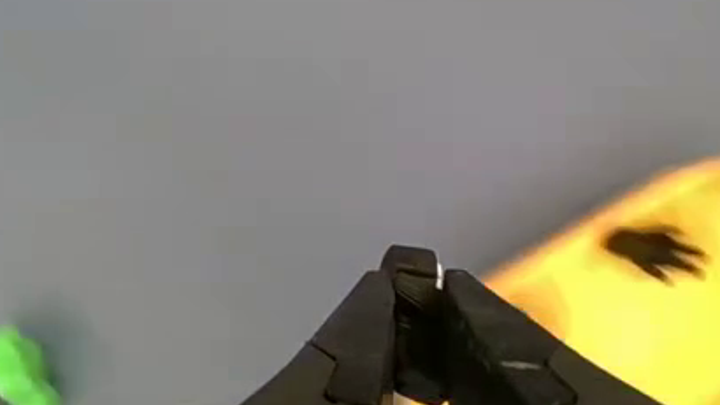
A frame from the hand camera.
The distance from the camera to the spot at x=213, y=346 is 20.3 cm.
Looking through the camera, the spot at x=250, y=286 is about 20.1 cm away.
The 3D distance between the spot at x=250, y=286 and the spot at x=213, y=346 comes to 2.5 cm.
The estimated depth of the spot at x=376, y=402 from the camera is 6.0 cm.
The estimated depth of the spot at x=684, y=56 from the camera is 20.2 cm.
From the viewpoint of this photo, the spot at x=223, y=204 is 19.6 cm away.
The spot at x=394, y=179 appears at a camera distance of 20.0 cm.
